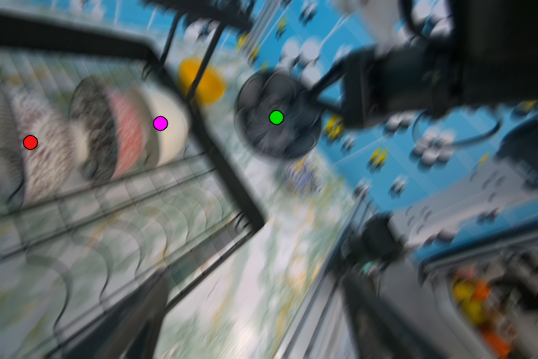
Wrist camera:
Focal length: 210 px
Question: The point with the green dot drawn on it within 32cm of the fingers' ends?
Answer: yes

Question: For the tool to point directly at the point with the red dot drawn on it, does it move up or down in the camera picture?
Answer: up

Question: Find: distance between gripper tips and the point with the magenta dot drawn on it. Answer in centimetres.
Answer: 23.0

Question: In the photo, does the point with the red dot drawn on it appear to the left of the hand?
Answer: yes

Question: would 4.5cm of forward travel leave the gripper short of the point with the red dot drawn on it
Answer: yes

